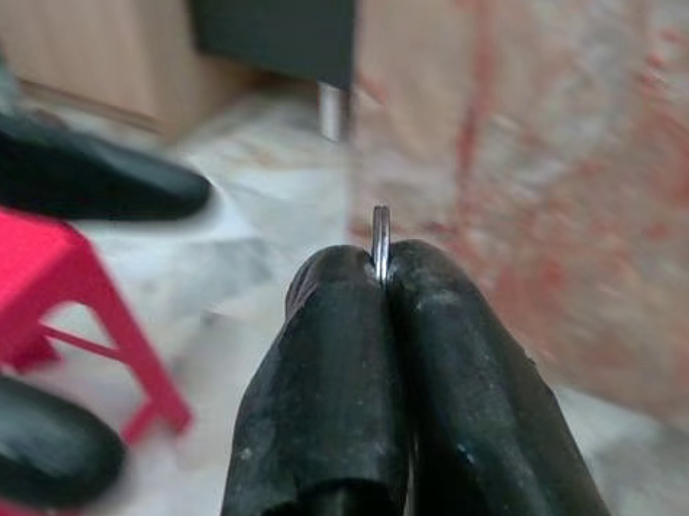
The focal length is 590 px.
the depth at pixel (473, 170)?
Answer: 63.7 centimetres.
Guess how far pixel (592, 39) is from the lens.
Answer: 51.3 centimetres.
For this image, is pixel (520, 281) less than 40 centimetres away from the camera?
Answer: No.
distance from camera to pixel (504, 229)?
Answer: 66.2 centimetres.
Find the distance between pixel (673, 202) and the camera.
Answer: 56.0 centimetres.
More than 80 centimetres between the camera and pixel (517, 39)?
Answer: No.
